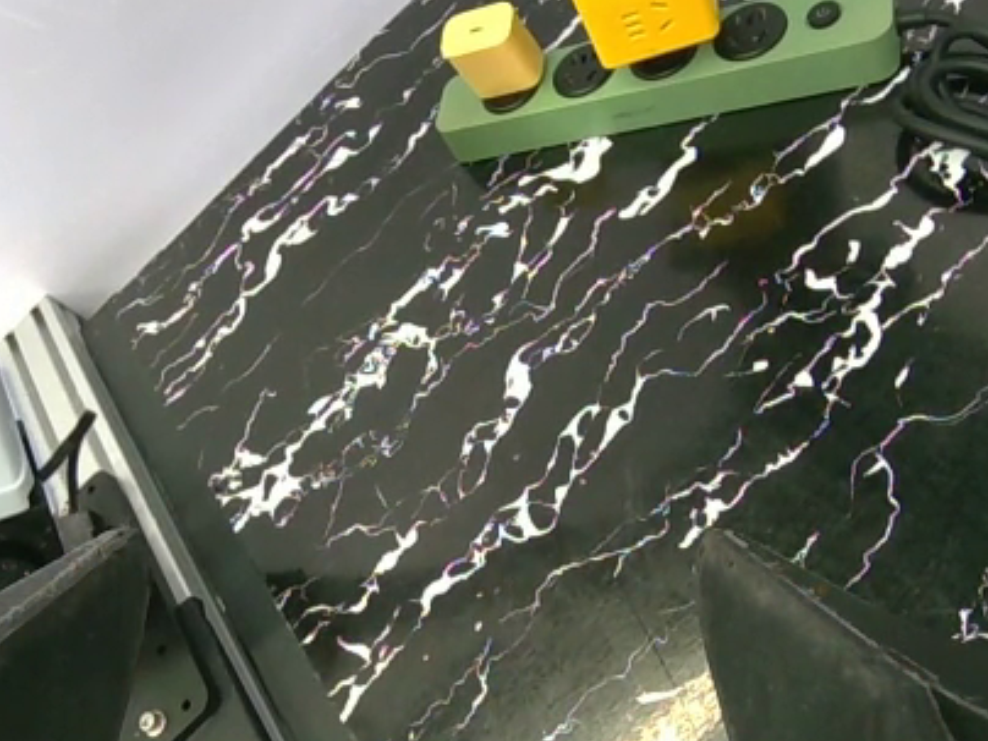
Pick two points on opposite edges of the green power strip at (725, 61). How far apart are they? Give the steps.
Physical size ≈ 24.4 cm
Opposite edges: (438, 129), (893, 22)
Size in the image = √((893 - 438)² + (129 - 22)²) = 467 px
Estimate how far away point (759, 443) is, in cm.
41.8
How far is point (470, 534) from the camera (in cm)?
47.2
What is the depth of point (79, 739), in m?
0.120
